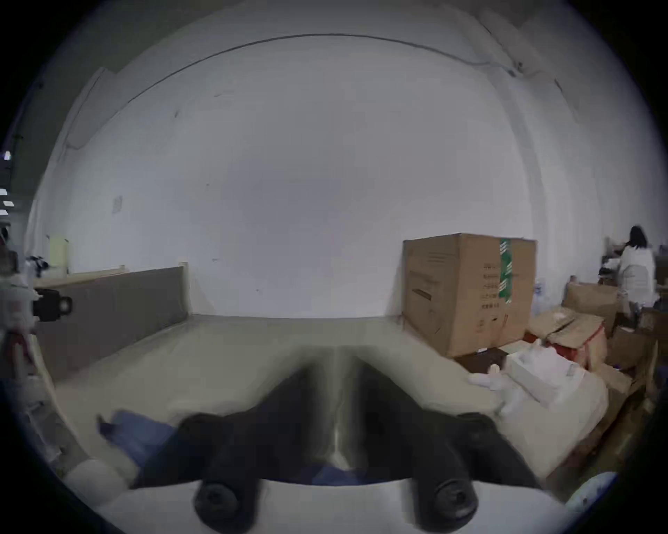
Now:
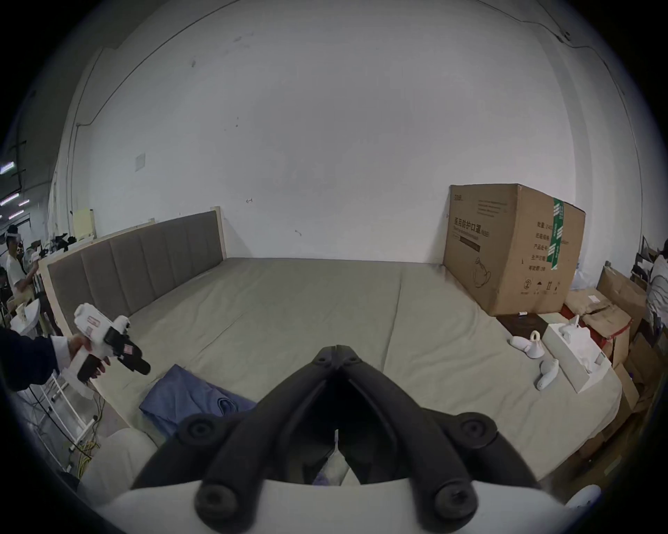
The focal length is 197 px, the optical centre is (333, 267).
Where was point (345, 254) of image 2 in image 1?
[305, 313]
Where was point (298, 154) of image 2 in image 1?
[260, 217]
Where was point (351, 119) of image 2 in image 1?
[309, 184]
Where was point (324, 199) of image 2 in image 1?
[284, 261]
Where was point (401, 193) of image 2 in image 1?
[356, 253]
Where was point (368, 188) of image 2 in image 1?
[325, 249]
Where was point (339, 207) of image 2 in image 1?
[298, 268]
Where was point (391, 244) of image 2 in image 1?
[349, 301]
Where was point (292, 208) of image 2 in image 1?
[254, 269]
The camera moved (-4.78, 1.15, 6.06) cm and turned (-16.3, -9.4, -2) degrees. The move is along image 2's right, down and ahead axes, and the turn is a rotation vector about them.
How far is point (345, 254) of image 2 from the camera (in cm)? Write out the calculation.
In image 1: (305, 313)
Lens distortion: small
Corrected for the turn = (305, 313) rotated by (16.3, 9.4, 2) degrees = (337, 255)
Parallax in x = 337 - 345 = -8 px, too small to triangulate
Estimated depth ~ 123.1 cm
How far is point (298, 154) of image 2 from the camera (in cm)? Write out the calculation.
In image 1: (260, 217)
Lens distortion: too large to triangulate
Estimated depth ~ 104.7 cm
